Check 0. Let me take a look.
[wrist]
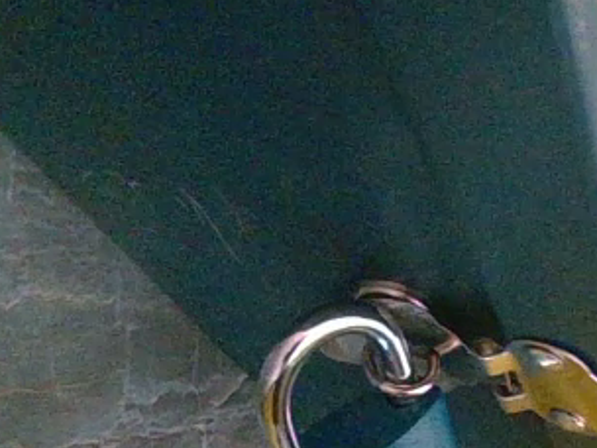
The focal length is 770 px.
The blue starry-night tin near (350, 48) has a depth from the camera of 61 mm.
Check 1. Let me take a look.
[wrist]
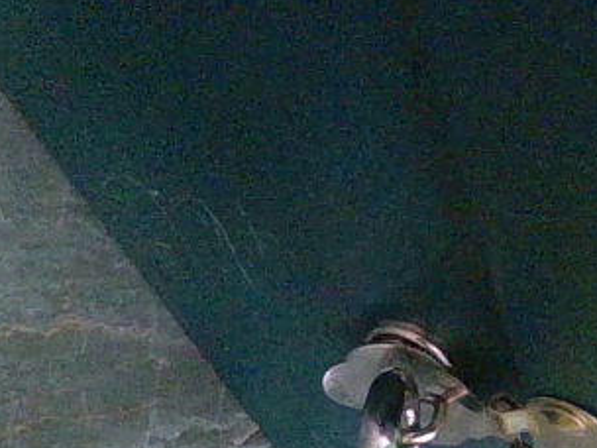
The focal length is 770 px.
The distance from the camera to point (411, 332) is 81 mm.
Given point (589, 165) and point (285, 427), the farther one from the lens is point (285, 427).
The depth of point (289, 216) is 79 mm.
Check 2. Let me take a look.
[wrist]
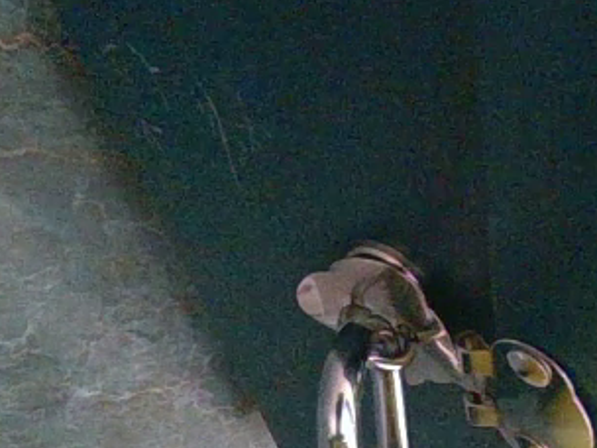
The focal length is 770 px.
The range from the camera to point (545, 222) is 68 mm.
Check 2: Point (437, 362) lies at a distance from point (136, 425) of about 80 mm.
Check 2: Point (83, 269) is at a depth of 127 mm.
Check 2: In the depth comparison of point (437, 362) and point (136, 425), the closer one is point (437, 362).
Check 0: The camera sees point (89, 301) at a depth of 112 mm.
